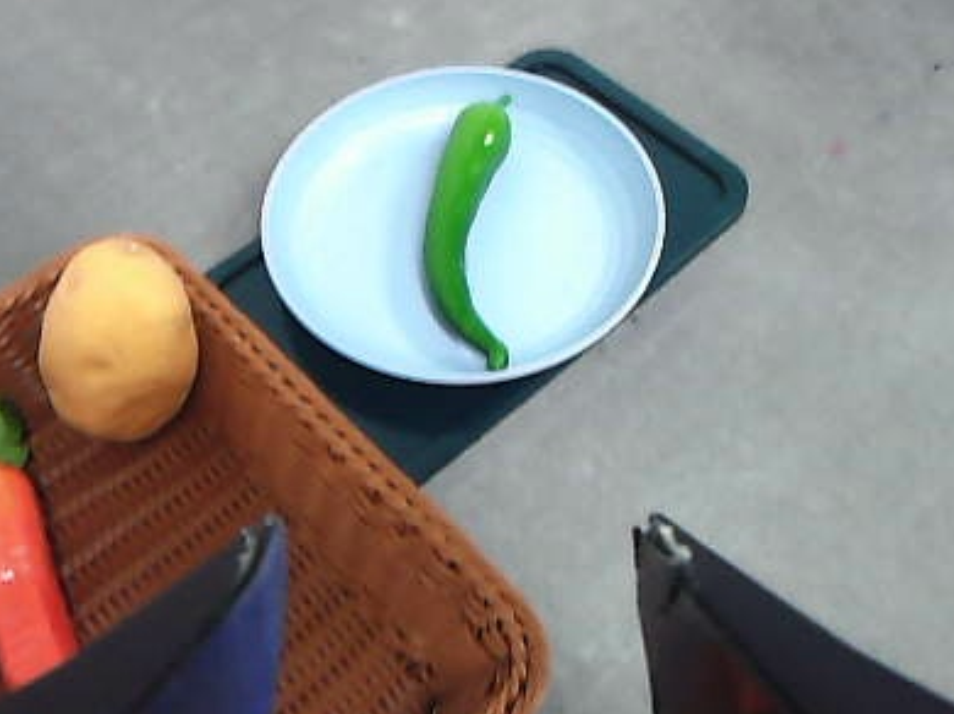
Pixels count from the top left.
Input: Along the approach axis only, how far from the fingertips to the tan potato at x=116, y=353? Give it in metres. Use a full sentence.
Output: The gripper's remaining advance to be level with the tan potato at x=116, y=353 is 0.306 metres.
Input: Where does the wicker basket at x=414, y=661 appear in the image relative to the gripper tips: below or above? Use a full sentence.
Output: The wicker basket at x=414, y=661 appears below the gripper tips in the image.
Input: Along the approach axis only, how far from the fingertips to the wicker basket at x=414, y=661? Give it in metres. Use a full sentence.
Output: The gripper's remaining advance to be level with the wicker basket at x=414, y=661 is 0.257 metres.
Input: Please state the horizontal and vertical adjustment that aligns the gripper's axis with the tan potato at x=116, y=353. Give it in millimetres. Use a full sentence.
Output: In the end effector's frame, pointing the fingers straight at the tan potato at x=116, y=353 calls for a shift of 141 millimetres left and 95 millimetres down.
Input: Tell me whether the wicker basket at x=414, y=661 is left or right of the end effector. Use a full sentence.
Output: In the photo, the wicker basket at x=414, y=661 is found to the left of the gripper.
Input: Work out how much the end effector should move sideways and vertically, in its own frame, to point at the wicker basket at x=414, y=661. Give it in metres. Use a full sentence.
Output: The alignment correction needed for the wicker basket at x=414, y=661 in the gripper's frame is 0.020 metres left and 0.209 metres down.
